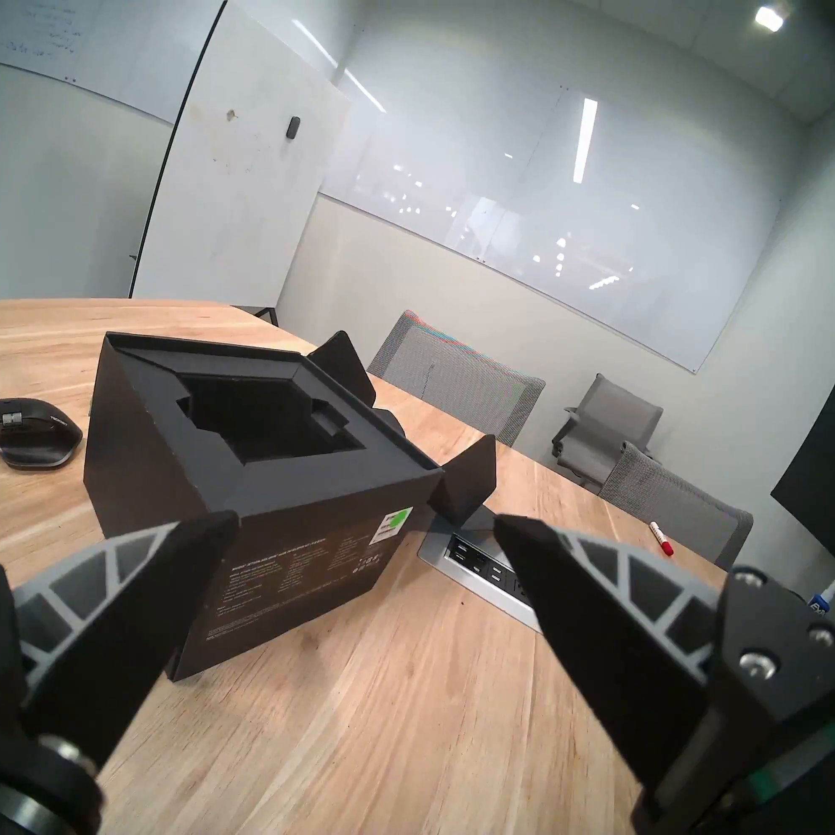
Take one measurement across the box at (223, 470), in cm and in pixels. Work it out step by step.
True size ≈ 26.5 cm
Opposite edges: (101, 526), (371, 403)
Size in the image = √((371 − 101)² + (526 − 403)²) = 297 px
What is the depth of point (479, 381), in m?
1.097
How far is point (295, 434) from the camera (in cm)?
41.1
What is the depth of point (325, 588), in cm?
32.1
